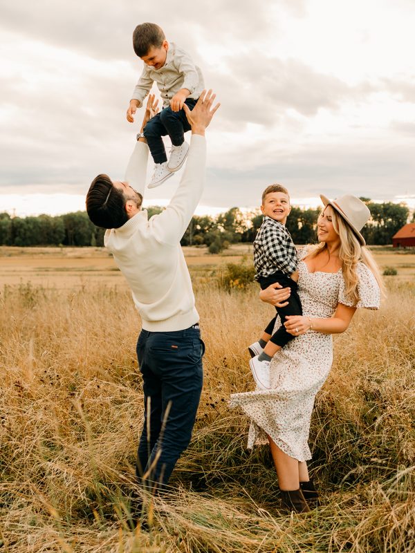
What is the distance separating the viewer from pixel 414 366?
4992mm

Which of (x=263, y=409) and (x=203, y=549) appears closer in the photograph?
(x=203, y=549)

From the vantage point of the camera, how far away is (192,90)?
3.07m

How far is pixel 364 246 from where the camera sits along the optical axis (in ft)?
9.48

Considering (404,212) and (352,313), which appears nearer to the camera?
(352,313)

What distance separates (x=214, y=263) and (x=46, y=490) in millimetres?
14369

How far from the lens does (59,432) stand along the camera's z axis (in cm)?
374

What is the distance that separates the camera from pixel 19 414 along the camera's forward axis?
3754 mm

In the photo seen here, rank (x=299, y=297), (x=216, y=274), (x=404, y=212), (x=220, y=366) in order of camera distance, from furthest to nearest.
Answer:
(x=404, y=212)
(x=216, y=274)
(x=220, y=366)
(x=299, y=297)

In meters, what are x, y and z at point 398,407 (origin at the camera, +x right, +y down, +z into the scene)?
(1.49, 1.02, 3.66)

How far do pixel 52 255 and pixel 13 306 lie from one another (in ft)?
125

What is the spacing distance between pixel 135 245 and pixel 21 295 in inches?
295

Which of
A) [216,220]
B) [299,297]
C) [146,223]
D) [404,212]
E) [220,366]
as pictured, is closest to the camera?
[146,223]

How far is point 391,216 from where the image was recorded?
44.3m

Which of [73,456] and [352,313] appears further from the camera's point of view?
[73,456]

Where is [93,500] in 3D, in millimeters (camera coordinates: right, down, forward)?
(-747, 1474, 3076)

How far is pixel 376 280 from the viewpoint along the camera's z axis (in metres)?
2.83

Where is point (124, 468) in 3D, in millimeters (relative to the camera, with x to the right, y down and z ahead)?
(-585, 1346, 3285)

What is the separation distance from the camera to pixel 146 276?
99.0 inches

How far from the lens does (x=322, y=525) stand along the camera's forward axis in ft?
8.75

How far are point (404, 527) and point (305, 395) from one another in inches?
33.0

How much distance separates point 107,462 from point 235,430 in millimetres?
1044

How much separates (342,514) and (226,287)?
8.96 metres
